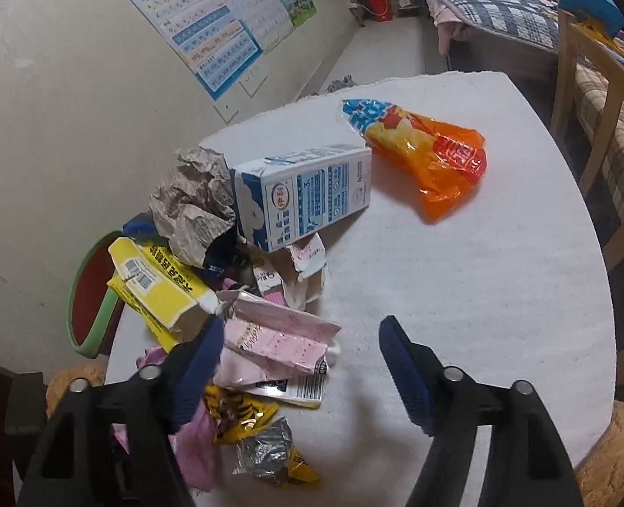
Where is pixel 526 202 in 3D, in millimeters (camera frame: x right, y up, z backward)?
(180, 42, -168)

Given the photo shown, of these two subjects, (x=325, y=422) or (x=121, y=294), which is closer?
(x=325, y=422)

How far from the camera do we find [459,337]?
0.496 feet

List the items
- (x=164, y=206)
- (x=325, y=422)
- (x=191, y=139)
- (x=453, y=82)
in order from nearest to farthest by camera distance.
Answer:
(x=325, y=422) < (x=164, y=206) < (x=453, y=82) < (x=191, y=139)

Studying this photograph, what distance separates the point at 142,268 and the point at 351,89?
1.134ft

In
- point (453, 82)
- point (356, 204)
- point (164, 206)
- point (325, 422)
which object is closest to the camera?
point (325, 422)

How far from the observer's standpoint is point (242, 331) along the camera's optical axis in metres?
0.167

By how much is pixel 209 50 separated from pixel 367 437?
105.5 cm

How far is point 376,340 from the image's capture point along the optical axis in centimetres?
17.4

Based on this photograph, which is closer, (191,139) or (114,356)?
(114,356)

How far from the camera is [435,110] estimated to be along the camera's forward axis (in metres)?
0.253

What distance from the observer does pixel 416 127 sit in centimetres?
18.9

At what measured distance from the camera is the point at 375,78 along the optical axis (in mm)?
1147

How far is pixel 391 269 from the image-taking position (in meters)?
0.195

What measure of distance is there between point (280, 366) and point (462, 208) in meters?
0.182

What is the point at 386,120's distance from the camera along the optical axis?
201mm

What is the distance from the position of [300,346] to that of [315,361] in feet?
0.044

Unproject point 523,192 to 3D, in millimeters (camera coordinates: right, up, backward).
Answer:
(182, 51, -173)

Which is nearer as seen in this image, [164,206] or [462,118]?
[164,206]

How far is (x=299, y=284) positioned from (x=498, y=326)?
0.143m

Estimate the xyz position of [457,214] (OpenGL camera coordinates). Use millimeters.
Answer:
(118, 31, -192)

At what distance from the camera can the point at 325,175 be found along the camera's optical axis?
18.1cm

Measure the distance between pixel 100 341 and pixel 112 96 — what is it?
0.604 metres
